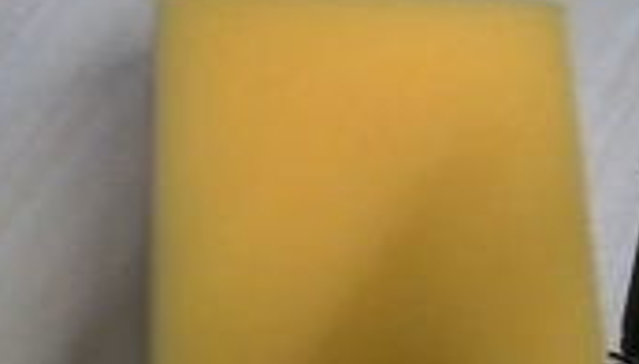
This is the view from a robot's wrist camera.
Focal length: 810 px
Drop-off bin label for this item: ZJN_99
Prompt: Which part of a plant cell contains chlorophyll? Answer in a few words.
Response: The chloroplasts

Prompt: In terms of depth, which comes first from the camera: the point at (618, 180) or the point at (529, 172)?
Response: point at (529, 172)

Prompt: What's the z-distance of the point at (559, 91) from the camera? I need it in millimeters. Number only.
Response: 136

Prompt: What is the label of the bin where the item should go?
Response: Bin ZJN_99

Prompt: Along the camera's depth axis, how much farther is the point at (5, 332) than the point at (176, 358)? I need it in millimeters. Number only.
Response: 24

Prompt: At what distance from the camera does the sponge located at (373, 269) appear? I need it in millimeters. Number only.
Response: 122

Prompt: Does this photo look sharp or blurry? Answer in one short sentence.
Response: The photo looks blurry.

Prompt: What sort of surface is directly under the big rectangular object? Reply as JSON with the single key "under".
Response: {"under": "pale grey surface"}

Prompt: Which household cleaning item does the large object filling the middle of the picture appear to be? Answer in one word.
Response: Sponge

